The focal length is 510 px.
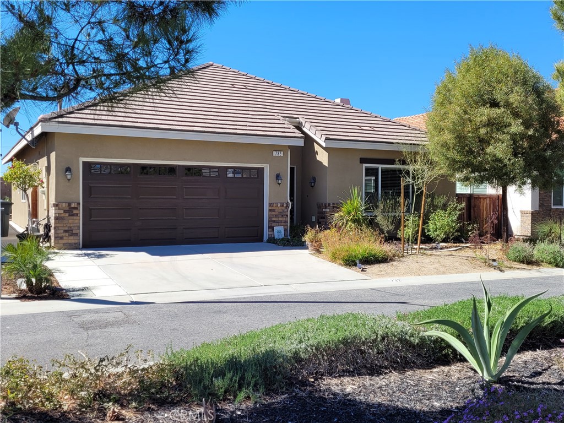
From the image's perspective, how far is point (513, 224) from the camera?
19.8 meters

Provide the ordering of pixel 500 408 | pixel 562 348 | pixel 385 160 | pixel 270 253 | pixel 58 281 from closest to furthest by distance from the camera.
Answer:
pixel 500 408, pixel 562 348, pixel 58 281, pixel 270 253, pixel 385 160

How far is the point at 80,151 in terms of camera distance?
552 inches

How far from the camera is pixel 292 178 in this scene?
738 inches

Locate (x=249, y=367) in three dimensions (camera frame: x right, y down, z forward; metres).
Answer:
(-0.29, 1.36, 4.48)

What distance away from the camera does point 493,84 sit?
14.6 meters

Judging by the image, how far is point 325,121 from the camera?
18.2 metres

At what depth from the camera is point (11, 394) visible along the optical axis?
3863mm

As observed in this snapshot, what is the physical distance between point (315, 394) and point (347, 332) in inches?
37.3

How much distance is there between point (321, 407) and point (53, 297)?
642 centimetres

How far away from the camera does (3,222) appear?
41.6 ft

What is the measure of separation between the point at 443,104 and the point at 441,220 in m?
3.72

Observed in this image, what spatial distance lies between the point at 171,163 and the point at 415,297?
853 cm

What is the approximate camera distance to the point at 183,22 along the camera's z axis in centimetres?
460

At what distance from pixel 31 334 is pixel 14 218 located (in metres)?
20.1

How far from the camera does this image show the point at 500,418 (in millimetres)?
3627

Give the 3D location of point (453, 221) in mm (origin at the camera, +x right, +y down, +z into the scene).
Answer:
(5649, 317, 16953)

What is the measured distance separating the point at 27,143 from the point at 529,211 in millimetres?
18271

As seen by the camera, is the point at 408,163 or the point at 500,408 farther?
the point at 408,163

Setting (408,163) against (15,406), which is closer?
(15,406)

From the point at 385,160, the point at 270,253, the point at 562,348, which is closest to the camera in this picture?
the point at 562,348

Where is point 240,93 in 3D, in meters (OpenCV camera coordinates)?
(-1.56, -4.43, 19.31)

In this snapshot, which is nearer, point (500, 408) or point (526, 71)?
point (500, 408)
